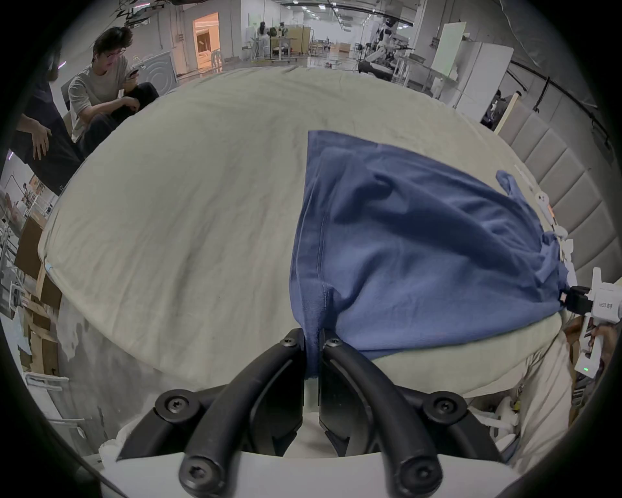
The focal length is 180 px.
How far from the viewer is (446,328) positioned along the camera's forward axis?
131mm

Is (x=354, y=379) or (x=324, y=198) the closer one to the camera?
(x=354, y=379)

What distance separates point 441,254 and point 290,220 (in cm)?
16.1

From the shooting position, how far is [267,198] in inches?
6.83

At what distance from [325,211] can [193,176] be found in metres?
0.166

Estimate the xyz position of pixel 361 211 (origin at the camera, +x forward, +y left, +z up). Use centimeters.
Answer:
(17.3, -4.8, 3.8)

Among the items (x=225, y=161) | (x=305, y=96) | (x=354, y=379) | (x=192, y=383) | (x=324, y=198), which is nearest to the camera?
(x=354, y=379)

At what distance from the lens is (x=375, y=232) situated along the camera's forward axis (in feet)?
0.548

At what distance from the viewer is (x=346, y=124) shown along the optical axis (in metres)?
0.263

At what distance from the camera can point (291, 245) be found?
0.153 metres

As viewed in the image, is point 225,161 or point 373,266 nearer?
point 373,266

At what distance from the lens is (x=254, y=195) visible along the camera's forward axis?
175 millimetres

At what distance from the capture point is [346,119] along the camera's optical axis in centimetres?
27.4

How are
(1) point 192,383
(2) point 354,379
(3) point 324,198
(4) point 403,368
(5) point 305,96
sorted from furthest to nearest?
(5) point 305,96 > (3) point 324,198 > (4) point 403,368 > (1) point 192,383 > (2) point 354,379

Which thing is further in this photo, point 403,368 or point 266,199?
point 266,199

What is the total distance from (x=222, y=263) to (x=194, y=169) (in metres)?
0.147

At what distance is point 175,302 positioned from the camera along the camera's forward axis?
0.120 meters

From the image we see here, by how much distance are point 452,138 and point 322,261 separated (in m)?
0.491

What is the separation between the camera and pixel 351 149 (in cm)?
21.4

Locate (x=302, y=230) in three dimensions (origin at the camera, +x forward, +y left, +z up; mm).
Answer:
(160, 8, 17)

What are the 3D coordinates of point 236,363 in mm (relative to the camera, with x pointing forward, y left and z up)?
(108, 53, -81)

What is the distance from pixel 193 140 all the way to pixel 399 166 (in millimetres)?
317

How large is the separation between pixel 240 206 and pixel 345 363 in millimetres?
157
